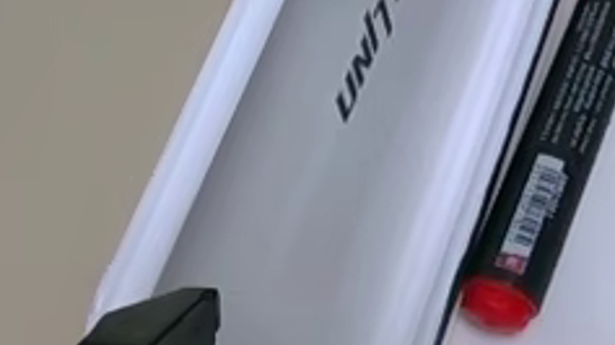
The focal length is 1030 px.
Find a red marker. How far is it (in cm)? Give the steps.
Position in the image: (569, 112)
Endpoints: (538, 97), (609, 122)
Apparent size = √((609 - 538)² + (122 - 97)²) = 75 px
Actual size ≈ 1.7 cm
Distance from the camera = focal length × actual size / apparent size = 1030 × 1.7 / 75 = 23.3 cm
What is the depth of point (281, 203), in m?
0.175
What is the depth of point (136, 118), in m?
0.263
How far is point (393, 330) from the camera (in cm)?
21.9
